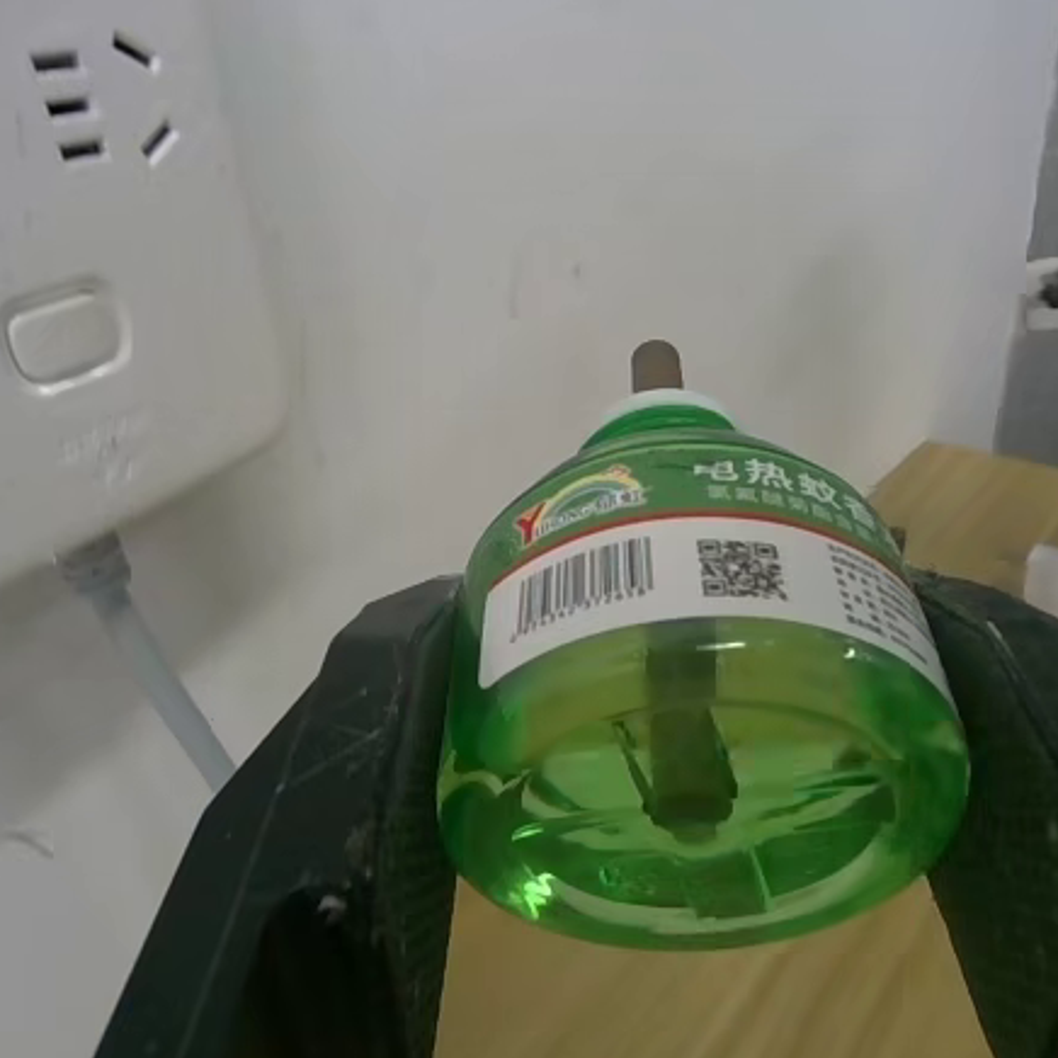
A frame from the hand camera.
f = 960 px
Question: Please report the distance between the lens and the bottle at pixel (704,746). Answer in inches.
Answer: 2.8 in

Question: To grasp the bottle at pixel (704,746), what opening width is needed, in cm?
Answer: 4.7 cm

